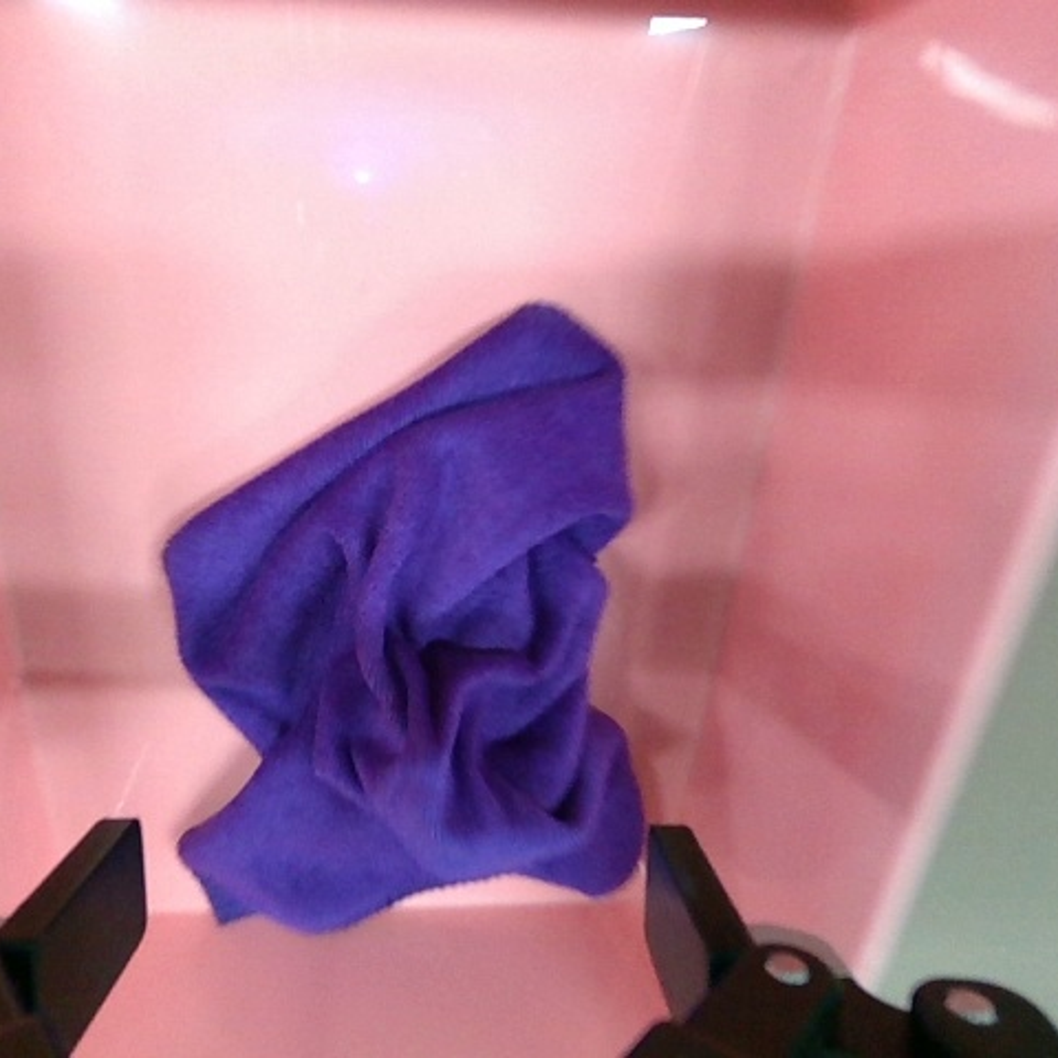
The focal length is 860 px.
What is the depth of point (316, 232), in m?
0.210
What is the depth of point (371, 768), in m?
0.238
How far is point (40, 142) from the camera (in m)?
0.195
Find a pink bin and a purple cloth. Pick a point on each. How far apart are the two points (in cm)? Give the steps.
Pink bin: at (87, 252), depth ~ 20.7 cm
Purple cloth: at (391, 596), depth ~ 22.3 cm
Gap in the image plane ~ 11.2 cm
Depth gap = 22.3 - 20.7 = 1.6 cm
Total distance = sqrt(gap in the image plane**2 + depth gap**2) = sqrt(11.2**2 + 1.6**2) = 11.3 cm
